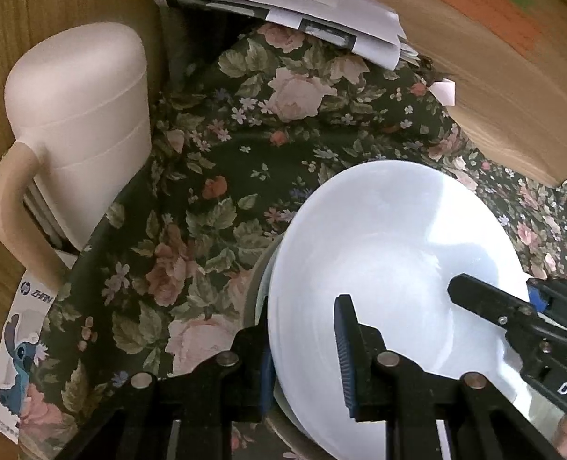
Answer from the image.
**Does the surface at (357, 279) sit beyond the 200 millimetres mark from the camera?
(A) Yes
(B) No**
(B) No

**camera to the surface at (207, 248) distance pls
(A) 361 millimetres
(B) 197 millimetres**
(B) 197 millimetres

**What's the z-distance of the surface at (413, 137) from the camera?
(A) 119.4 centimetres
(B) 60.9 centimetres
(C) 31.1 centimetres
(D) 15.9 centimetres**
(C) 31.1 centimetres

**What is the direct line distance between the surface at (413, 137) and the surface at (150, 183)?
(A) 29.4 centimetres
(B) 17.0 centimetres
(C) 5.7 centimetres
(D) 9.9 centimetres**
(A) 29.4 centimetres

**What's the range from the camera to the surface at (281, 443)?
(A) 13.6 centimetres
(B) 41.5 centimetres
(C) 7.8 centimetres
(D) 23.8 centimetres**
(A) 13.6 centimetres

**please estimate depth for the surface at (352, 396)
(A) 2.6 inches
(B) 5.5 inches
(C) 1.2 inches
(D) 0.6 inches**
(A) 2.6 inches

